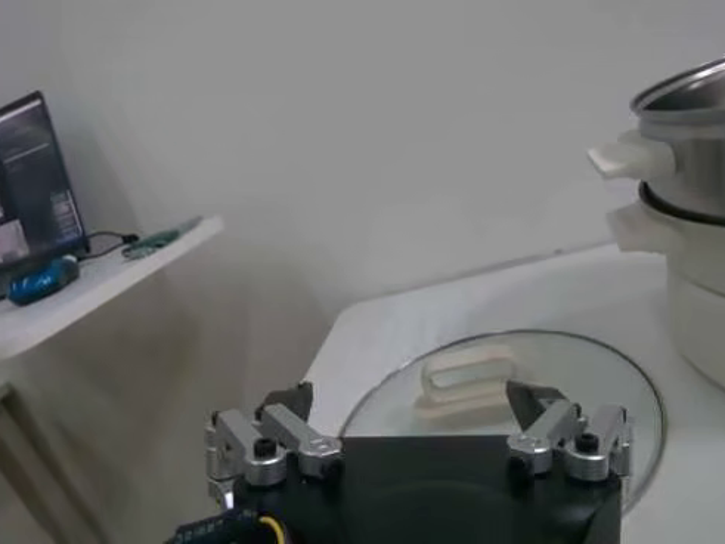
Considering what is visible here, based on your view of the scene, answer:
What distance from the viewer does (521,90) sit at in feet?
2.073

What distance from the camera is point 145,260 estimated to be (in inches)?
21.46

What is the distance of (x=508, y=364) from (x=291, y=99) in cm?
50.3

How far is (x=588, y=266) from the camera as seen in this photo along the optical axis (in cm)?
63.0

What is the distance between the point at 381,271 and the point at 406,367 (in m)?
0.249

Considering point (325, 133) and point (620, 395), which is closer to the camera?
point (620, 395)

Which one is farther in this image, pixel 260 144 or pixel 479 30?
pixel 260 144

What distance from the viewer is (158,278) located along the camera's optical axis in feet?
2.927

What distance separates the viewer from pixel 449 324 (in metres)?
0.619

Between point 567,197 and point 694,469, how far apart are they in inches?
17.08

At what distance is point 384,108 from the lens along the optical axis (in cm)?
68.5

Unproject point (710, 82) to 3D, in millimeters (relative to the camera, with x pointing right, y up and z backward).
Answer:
(318, 173, -426)

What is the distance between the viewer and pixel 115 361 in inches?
39.09

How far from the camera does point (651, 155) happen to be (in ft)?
1.064

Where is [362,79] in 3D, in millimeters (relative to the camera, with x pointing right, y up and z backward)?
(1, 268, -677)

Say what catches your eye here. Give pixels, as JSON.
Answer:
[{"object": "cover", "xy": [499, 389]}]

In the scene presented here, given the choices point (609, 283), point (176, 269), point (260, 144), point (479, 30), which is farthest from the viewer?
point (176, 269)

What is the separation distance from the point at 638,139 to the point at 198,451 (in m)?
1.004
